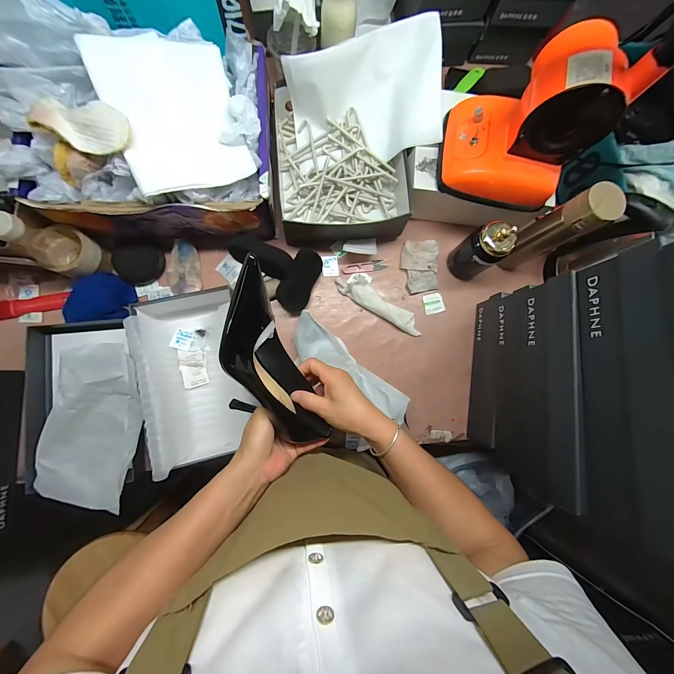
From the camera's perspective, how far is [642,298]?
0.286 metres

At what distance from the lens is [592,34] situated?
39.0cm

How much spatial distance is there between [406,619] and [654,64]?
2.135 feet

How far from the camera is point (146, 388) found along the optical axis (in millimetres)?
505

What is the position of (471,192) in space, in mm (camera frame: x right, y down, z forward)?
(251, -271, 545)

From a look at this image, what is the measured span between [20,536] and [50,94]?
5.060 ft

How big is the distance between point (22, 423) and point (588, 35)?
109.9cm

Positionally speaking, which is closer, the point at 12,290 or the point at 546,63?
the point at 546,63

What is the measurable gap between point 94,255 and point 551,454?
2.681ft

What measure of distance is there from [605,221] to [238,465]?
0.629 metres

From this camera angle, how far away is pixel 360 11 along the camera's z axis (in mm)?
720

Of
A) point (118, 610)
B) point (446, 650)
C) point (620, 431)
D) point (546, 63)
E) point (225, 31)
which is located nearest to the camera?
point (446, 650)

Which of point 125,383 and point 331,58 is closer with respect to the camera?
point 125,383

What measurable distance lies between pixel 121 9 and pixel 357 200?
0.473 m

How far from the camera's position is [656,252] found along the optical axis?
27.8 cm

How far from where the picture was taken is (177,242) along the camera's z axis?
59.0 cm

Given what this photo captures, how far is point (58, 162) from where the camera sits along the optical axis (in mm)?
450

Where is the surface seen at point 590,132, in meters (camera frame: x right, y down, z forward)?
(0.379, -0.305, 0.435)

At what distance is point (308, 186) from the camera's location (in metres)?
0.632

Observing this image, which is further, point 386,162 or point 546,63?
point 386,162

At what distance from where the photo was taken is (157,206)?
19.31 inches

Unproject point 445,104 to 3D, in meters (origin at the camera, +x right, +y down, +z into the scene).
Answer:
(0.218, -0.468, 0.586)

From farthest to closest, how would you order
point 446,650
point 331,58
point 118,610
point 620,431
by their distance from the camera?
point 331,58
point 620,431
point 118,610
point 446,650
